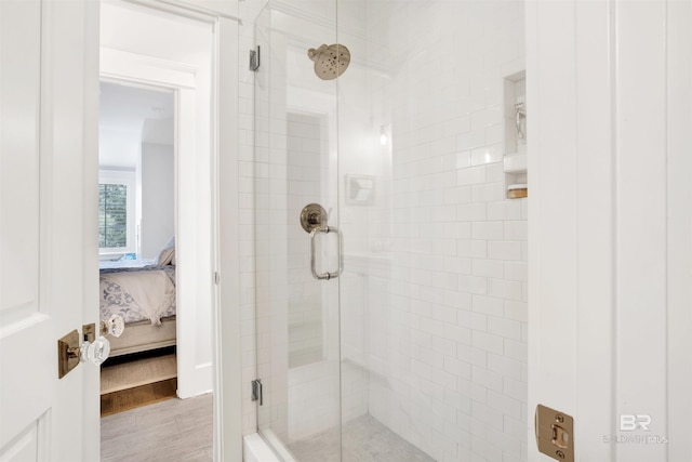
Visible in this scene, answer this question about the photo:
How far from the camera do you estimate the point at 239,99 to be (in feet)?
5.76

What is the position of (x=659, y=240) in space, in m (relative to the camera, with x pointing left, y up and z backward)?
(-0.34, -0.01, -0.38)

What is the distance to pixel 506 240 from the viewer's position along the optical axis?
139 centimetres

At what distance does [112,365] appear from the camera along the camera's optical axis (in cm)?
309

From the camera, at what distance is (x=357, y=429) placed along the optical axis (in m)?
1.68

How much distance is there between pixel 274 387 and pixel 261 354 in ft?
0.57

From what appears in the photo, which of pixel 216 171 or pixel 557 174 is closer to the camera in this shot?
pixel 557 174

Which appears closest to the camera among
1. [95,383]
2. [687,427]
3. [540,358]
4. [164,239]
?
[687,427]

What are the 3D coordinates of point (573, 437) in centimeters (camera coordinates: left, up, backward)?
(-29, -26, -44)

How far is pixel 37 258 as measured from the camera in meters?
0.64

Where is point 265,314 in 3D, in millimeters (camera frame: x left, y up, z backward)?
(410, -424, -1766)

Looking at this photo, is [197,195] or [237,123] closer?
[237,123]

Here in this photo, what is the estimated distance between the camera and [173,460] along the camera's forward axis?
1872mm

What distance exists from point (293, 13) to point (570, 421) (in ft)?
6.08

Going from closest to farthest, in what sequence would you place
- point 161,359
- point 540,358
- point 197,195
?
point 540,358 → point 197,195 → point 161,359

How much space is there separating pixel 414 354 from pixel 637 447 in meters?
1.44

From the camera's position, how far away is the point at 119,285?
3102 millimetres

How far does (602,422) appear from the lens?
411 mm

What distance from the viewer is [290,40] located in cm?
166

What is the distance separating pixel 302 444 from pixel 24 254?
1.40 m

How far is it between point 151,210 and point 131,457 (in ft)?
17.5

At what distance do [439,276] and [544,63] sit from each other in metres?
1.30

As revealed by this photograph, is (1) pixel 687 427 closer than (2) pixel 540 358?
Yes
